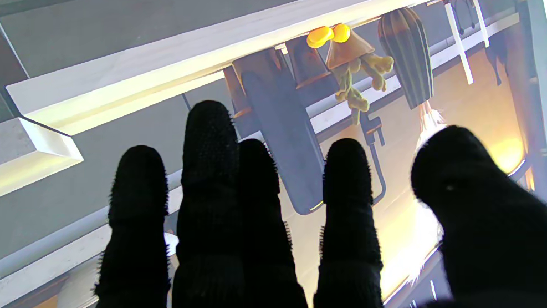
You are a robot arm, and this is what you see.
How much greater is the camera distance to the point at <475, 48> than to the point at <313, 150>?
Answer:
24.6 cm
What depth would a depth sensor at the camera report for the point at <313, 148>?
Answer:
48.9 cm
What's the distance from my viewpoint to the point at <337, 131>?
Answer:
51.5 cm
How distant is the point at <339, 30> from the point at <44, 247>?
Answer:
51.5 cm
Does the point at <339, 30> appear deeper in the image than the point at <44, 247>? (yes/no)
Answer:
yes
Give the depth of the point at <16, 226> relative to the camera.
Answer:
29.6 cm
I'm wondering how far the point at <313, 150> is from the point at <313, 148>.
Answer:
0.4 cm
